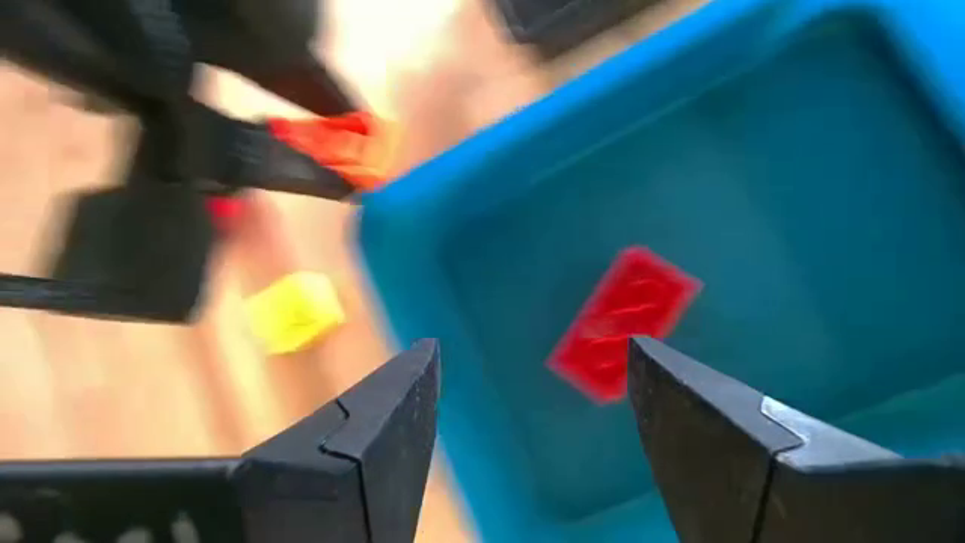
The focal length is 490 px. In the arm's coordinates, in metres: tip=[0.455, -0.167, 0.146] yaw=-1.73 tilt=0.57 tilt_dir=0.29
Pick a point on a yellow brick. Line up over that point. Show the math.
Yellow brick: at (294, 308)
Where the gripper would land: (585, 350)
Error right in the picture ≈ -0.156 m
Error up in the picture ≈ 0.021 m
Picture right, in the arm's axes = (cos(yaw), sin(yaw)) = (cos(-1.73), sin(-1.73)) = (-0.159, -0.987)
Picture up, in the arm's axes = (-sin(yaw), cos(yaw)) = (0.987, -0.159)
Move = error right · picture right + error up · picture up = -0.156 · (-0.159, -0.987) + 0.021 · (0.987, -0.159) = (0.046, 0.151) m
Goal = tip + move = (0.455, -0.167) + (0.046, 0.151) = (0.501, -0.016) m
Distance to move = √(0.046² + 0.151²) = 0.158 m
Lined up already (within 0.02 m)? 0.158 ≥ 0.02, so no
